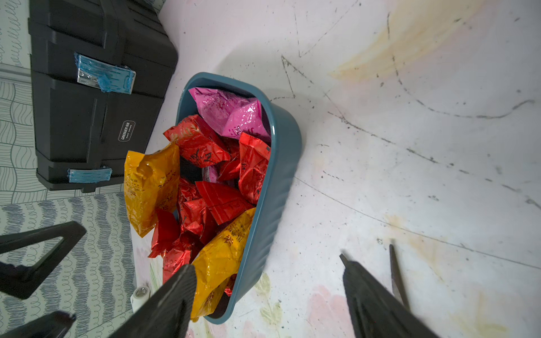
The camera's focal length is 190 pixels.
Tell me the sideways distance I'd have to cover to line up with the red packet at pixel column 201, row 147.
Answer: 77mm left
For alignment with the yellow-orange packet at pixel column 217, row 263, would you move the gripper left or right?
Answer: left
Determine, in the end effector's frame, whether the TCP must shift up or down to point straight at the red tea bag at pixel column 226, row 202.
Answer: down
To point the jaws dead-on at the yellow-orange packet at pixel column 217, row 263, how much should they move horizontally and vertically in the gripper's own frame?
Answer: 48mm left, 67mm down
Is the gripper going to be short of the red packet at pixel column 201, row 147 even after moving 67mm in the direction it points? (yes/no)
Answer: yes
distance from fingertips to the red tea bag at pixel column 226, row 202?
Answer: roughly 113mm
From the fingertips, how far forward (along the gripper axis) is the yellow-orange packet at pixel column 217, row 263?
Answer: roughly 58mm
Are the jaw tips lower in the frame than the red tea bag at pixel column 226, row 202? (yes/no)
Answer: yes
